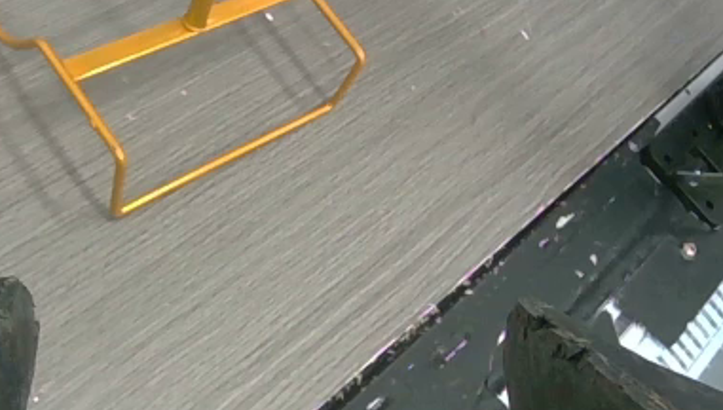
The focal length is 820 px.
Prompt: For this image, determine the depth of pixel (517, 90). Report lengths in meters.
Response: About 0.545 meters.

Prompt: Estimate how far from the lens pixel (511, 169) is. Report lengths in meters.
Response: Roughly 0.512 meters.

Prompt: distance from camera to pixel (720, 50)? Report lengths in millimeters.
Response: 659 millimeters, roughly.

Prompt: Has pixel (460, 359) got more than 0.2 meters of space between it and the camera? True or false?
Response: true

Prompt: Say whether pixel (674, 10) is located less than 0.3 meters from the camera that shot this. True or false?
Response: false

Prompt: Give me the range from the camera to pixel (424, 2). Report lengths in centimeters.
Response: I'd say 54.6 centimeters.

